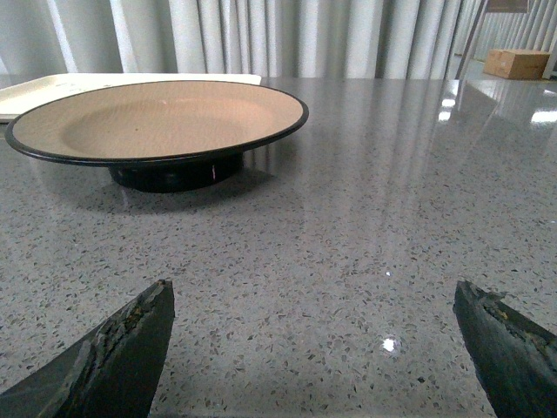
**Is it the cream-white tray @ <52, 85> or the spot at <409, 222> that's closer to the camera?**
The spot at <409, 222>

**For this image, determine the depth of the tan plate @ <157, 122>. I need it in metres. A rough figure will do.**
0.33 metres

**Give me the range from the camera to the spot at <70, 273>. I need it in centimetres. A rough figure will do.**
18 centimetres

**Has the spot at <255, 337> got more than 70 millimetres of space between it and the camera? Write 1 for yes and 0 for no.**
1

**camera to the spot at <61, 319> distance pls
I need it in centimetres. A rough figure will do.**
15 centimetres

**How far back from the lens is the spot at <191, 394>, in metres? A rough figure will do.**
0.12 metres

